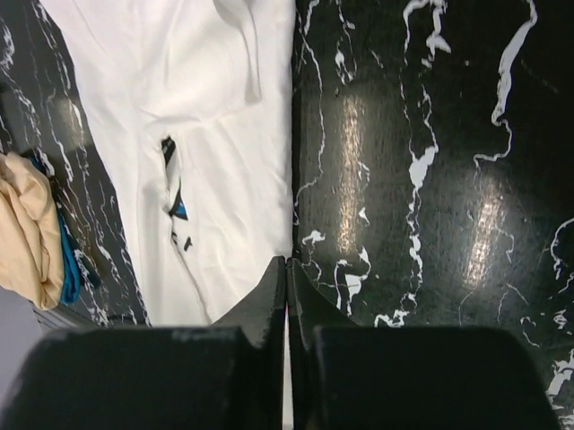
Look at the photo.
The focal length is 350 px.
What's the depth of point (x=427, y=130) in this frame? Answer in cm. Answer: That's 20.9 centimeters.
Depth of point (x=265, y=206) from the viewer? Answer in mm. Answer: The depth is 283 millimeters.
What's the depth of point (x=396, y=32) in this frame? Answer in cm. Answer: Depth: 19.6 centimeters.
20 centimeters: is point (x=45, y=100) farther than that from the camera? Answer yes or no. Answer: yes
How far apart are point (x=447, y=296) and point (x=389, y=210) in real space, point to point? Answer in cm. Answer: My estimate is 7.4 centimeters.
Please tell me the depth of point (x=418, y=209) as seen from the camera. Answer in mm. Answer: 230 millimeters from the camera.
